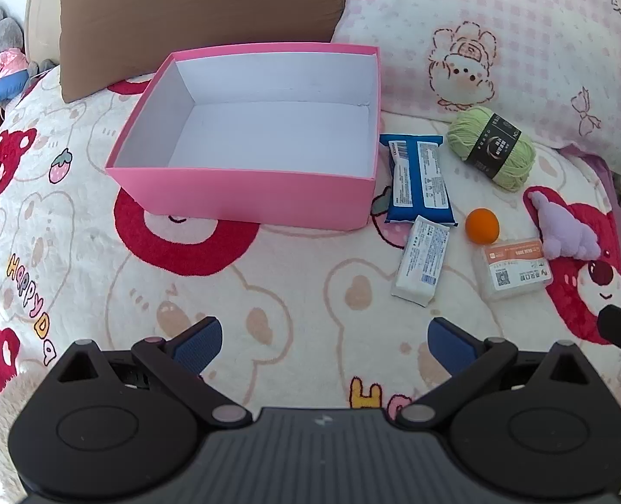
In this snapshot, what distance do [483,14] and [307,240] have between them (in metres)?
0.387

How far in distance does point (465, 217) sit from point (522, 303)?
12.3 cm

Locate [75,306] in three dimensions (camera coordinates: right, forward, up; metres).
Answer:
(-0.305, 0.332, -0.071)

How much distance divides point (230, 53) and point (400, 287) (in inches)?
13.90

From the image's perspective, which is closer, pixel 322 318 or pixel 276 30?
pixel 322 318

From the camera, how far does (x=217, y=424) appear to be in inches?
2.25

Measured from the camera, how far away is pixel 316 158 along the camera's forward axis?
392mm

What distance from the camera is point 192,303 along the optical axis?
1.090 ft

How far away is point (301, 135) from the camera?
16.06 inches

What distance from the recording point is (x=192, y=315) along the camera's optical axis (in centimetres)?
32.6

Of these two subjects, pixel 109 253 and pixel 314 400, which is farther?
pixel 109 253

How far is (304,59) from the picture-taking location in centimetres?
35.5

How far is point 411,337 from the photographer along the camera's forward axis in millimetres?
302

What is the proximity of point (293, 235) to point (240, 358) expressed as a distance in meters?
0.145

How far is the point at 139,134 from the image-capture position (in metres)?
0.334

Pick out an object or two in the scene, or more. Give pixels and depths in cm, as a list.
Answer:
- orange label [514, 251]: 29.9 cm
- bear-print blanket [275, 290]: 33.4 cm
- white packet [422, 262]: 31.9 cm
- green yarn ball [491, 147]: 32.3 cm
- purple plush [564, 234]: 28.7 cm
- empty pink box [241, 195]: 30.8 cm

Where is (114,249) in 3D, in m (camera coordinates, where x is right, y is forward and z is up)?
(-0.256, 0.365, 0.002)

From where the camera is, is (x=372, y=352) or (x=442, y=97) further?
(x=442, y=97)
